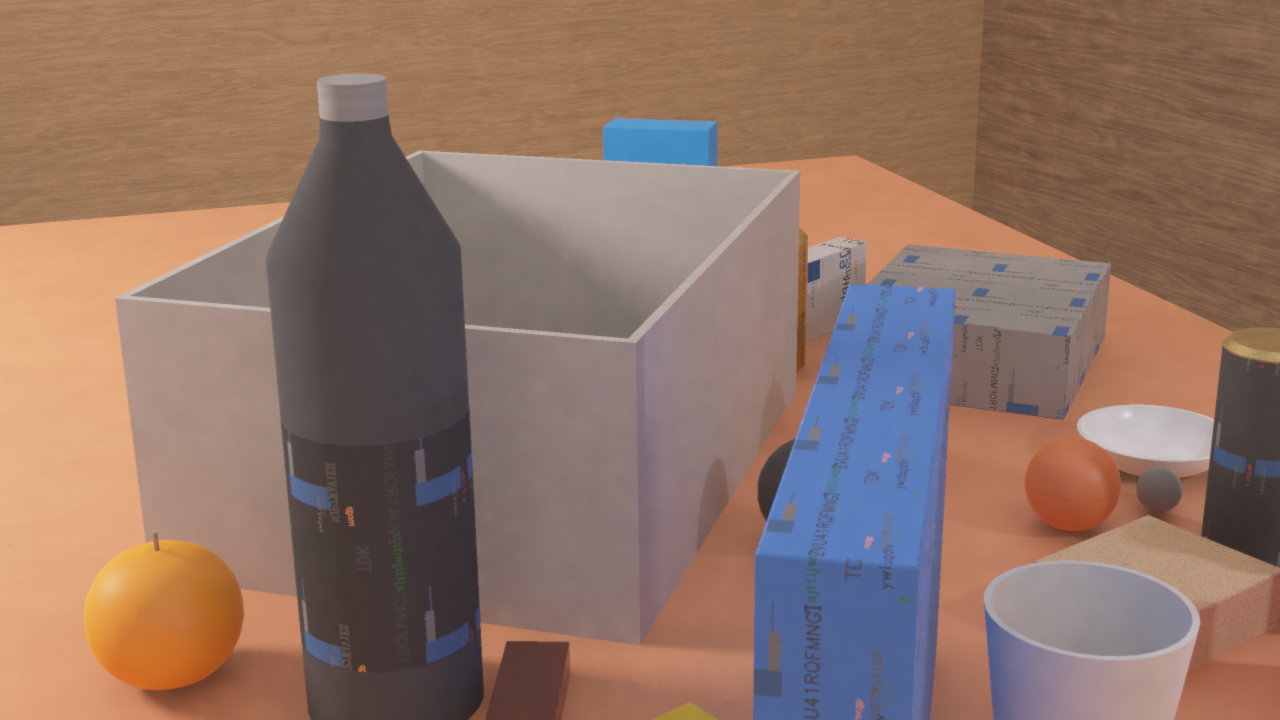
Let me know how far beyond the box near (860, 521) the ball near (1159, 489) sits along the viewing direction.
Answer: The ball near (1159, 489) is 0.46m farther back.
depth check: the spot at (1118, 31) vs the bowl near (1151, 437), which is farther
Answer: I think the spot at (1118, 31).
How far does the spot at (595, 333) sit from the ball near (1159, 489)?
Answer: I get 0.45m.
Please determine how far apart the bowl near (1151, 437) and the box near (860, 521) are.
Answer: Approximately 0.64m.
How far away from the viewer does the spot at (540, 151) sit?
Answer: Approximately 3.85m.
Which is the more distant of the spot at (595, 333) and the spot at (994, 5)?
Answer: The farther one is the spot at (994, 5).
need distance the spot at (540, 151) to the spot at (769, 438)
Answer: I'd say 2.80m.
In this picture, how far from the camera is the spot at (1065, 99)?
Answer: Looks like 4.08m.
